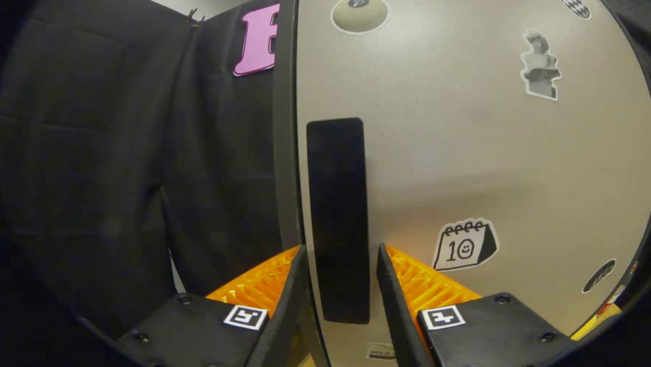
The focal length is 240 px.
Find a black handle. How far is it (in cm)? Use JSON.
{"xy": [336, 220], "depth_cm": 15.6}
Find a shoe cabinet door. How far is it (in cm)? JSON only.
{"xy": [461, 135], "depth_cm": 14.7}
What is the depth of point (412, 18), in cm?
15.8
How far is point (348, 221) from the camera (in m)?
0.154
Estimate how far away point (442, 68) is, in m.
0.152
